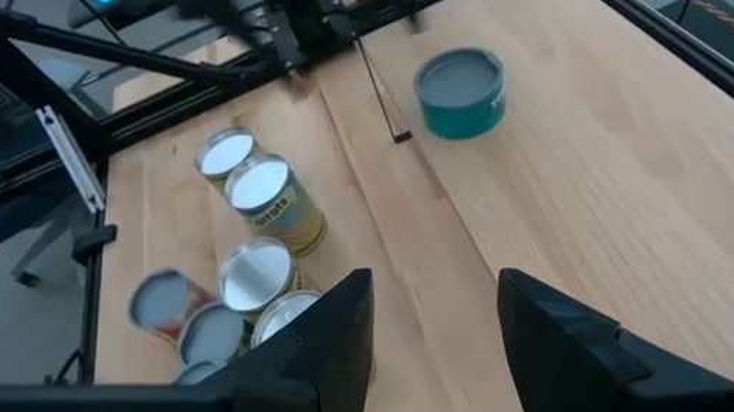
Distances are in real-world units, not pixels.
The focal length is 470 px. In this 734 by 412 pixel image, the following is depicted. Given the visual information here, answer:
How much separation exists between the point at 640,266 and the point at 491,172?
0.364 feet

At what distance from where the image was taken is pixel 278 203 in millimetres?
446

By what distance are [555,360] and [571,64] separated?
34.0cm

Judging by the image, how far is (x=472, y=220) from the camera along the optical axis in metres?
0.300

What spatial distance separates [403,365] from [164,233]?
0.356 m

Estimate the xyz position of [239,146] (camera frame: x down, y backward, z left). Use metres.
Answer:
(-0.061, -0.495, 0.131)

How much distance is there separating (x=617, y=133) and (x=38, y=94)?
2.285 feet

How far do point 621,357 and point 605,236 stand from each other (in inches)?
9.08

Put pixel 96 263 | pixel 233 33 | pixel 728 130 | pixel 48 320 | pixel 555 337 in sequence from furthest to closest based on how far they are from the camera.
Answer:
pixel 48 320, pixel 96 263, pixel 728 130, pixel 233 33, pixel 555 337

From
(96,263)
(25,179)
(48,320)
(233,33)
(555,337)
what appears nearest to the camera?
(555,337)

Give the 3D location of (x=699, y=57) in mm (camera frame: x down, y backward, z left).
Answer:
(-164, -486, -365)

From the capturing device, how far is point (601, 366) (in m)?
0.061

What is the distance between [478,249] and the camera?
0.288 meters

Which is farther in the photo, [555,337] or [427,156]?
[427,156]

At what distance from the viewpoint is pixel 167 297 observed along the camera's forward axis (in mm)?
453

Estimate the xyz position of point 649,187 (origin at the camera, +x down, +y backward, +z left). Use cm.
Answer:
(-1.2, -27.6, -17.4)

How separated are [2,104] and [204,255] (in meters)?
1.645

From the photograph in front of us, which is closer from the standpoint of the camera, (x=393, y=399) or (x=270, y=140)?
(x=393, y=399)

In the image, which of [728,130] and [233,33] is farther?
[728,130]

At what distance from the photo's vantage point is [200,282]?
53.5 cm

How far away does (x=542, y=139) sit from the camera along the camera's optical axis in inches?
12.68

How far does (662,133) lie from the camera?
0.297 metres

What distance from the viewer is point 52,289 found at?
5.807 feet
